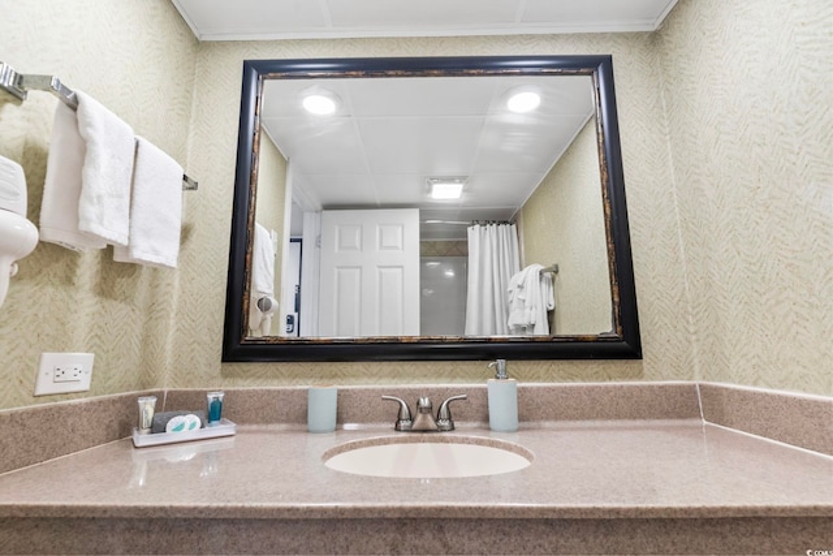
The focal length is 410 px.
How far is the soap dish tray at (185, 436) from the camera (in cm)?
99.3
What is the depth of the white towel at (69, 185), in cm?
82.8
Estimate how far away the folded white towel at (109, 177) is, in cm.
87.3
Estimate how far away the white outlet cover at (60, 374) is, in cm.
87.5
